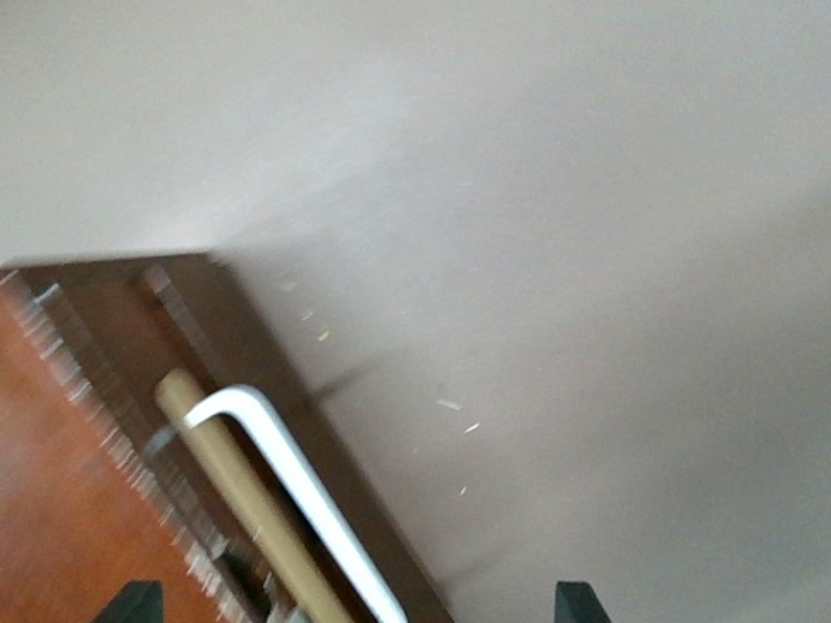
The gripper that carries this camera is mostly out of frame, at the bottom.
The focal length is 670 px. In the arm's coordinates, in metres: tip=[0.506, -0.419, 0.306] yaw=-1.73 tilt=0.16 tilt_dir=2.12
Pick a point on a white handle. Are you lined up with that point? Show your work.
White handle: at (243, 403)
Spot straight below the gripper: (442, 349)
Error right in the image: about -0.084 m
Error up in the image: about 0.007 m (as if seen from straight overhead; perspective puts the point's pixel below the landing spot)
Image right, in the arm's axes = (cos(yaw), sin(yaw)) = (cos(-1.73), sin(-1.73)) = (-0.159, -0.987)
Image up, in the arm's axes = (-sin(yaw), cos(yaw)) = (0.987, -0.159)
Move = error right * image right + error up * image up = -0.084 * (-0.159, -0.987) + 0.007 * (0.987, -0.159) = (0.020, 0.082) m
Target = tip + move = (0.506, -0.419) + (0.020, 0.082) = (0.526, -0.337) m
Distance to move = sqrt(0.020^2 + 0.082^2) = 0.084 m
Lined up (within 0.02 m)? 0.084 >= 0.02, so no
